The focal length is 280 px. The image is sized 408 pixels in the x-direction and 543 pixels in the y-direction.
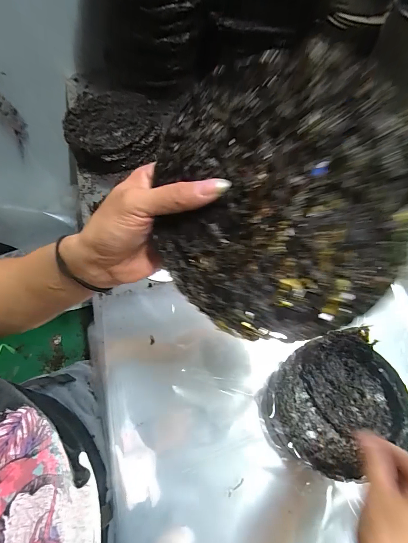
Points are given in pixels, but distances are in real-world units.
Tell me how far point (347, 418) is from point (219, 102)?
41.8 centimetres

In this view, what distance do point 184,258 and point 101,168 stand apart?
0.509m

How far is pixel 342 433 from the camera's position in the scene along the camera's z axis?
368mm

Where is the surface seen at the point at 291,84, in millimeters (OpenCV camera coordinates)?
(60, -125, 198)

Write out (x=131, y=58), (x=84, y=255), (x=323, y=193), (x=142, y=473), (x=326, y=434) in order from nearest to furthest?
(x=323, y=193) < (x=84, y=255) < (x=326, y=434) < (x=142, y=473) < (x=131, y=58)

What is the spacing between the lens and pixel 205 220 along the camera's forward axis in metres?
0.228

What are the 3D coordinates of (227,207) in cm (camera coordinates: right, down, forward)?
(1.9, -4.8, 22.1)

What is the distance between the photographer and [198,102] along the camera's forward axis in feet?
0.701

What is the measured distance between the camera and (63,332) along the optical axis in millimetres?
1125

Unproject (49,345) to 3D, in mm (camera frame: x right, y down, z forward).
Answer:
(-611, 300, 1105)

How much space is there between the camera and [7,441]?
223 millimetres

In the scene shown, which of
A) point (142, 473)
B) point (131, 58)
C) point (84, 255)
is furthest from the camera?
point (131, 58)

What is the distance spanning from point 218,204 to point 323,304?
113 millimetres

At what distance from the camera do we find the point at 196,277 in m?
0.239

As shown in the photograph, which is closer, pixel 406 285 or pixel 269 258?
pixel 269 258

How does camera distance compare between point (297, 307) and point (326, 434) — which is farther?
point (326, 434)

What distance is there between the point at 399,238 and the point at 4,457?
34.6 cm

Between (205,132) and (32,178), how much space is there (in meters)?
0.988

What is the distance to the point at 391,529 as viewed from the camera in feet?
0.621

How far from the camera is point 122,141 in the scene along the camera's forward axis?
2.079 feet

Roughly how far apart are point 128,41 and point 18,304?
2.283 feet

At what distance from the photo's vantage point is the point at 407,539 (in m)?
0.182

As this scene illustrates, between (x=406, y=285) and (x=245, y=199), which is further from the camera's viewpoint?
(x=406, y=285)
